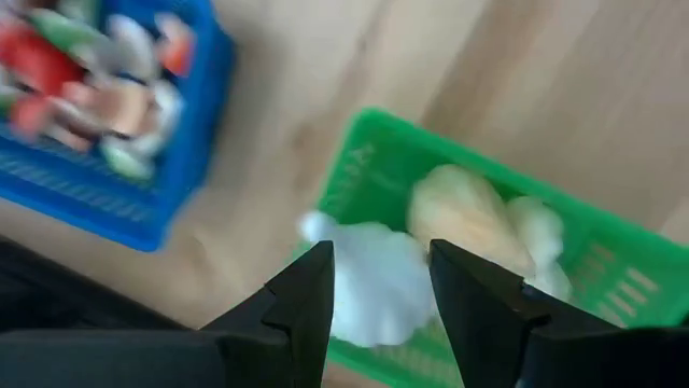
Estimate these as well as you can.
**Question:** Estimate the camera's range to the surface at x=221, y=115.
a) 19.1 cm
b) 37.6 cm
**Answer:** a

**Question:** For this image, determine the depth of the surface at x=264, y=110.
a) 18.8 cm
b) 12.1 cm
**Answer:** a

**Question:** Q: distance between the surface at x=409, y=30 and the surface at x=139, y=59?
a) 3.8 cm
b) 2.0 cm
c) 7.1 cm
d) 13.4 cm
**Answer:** d

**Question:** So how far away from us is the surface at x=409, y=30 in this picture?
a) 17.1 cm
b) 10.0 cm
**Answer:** a

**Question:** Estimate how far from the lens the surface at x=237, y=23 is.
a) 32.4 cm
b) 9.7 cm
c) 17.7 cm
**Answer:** c

